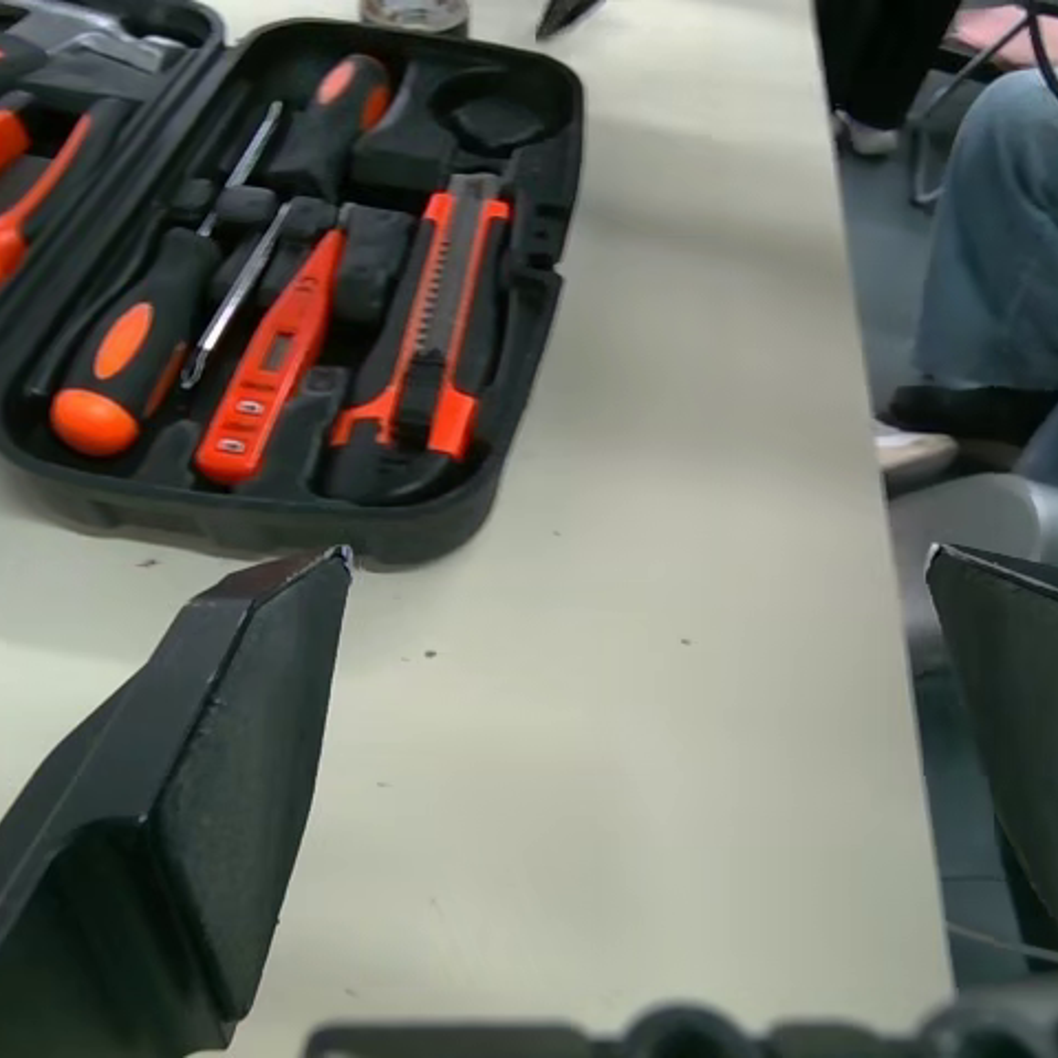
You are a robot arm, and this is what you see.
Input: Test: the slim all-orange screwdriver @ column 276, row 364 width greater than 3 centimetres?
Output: no
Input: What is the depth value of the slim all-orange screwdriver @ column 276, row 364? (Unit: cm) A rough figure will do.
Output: It's roughly 25 centimetres from the lens.
